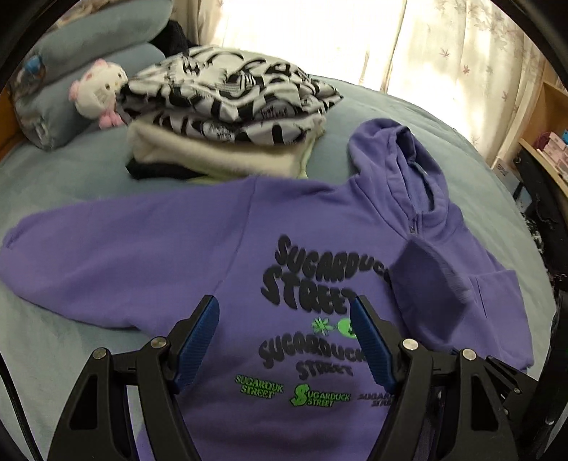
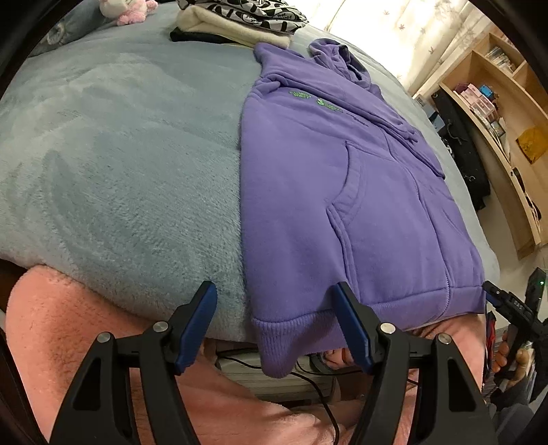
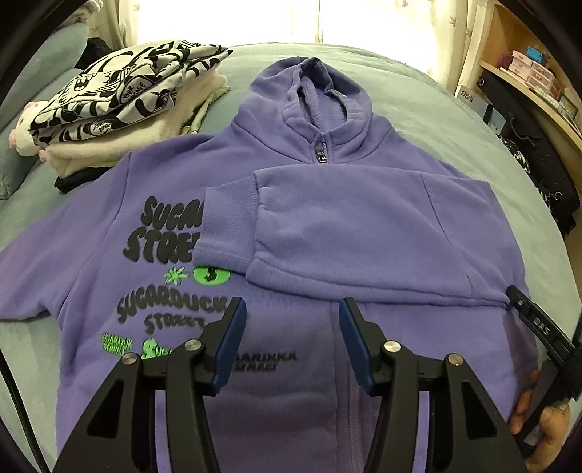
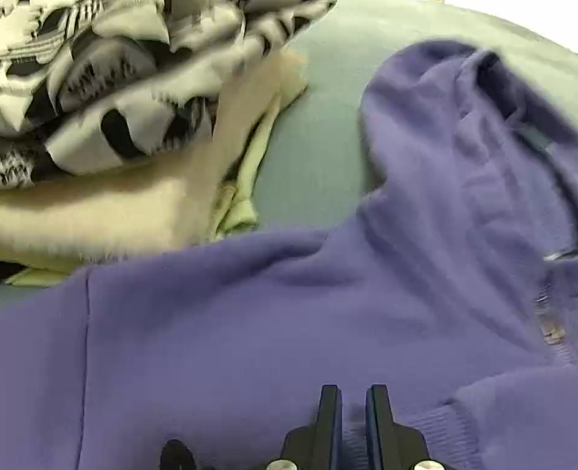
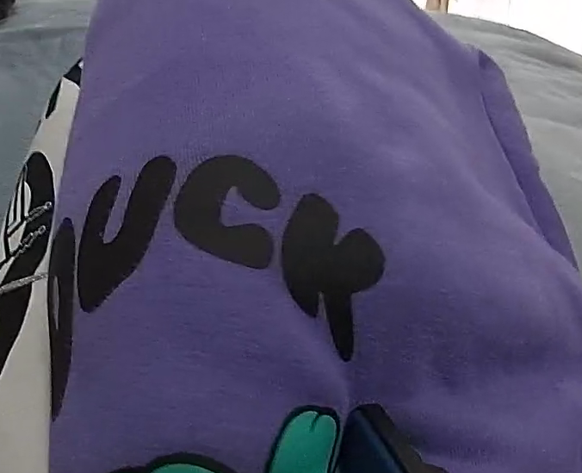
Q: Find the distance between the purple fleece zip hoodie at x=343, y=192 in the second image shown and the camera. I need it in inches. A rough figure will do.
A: ~6 inches.
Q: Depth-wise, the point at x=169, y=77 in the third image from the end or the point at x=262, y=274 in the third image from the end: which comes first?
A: The point at x=262, y=274 in the third image from the end.
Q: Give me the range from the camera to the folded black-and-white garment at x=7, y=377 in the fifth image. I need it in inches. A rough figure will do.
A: ~6 inches.
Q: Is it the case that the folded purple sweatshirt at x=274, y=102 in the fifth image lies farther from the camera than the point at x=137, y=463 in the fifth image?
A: Yes.
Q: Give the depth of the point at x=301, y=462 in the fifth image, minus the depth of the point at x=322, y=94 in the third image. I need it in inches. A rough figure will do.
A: -9 inches.
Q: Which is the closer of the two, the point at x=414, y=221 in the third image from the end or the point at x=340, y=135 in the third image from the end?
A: The point at x=414, y=221 in the third image from the end.
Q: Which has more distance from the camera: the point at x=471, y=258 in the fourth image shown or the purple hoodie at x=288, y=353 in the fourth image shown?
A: The point at x=471, y=258 in the fourth image shown.
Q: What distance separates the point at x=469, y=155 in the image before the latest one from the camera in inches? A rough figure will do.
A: ~9 inches.
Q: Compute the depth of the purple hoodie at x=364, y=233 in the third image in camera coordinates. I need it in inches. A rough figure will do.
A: ~6 inches.
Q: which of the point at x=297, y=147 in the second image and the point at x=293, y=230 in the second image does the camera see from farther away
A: The point at x=297, y=147 in the second image.
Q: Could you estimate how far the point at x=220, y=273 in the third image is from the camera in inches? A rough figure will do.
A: ~6 inches.
